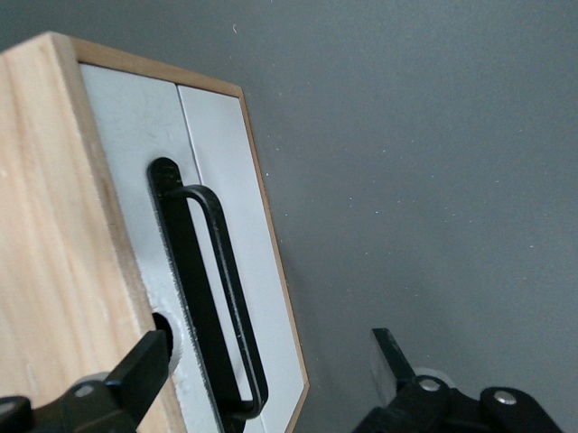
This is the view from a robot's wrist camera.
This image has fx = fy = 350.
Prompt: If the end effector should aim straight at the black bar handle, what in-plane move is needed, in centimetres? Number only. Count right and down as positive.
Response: [-2.0, +8.1]

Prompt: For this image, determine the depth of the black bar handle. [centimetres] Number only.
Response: 24.9

